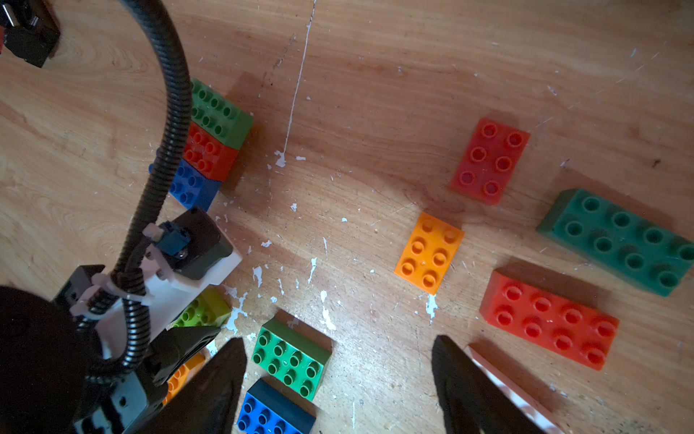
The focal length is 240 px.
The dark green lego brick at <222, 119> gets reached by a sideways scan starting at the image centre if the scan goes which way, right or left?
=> left
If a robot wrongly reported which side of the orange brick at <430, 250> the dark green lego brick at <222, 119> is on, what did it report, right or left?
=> right
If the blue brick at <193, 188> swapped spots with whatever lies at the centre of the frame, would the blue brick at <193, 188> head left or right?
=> right
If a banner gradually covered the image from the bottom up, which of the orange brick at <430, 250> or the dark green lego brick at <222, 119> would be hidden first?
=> the orange brick
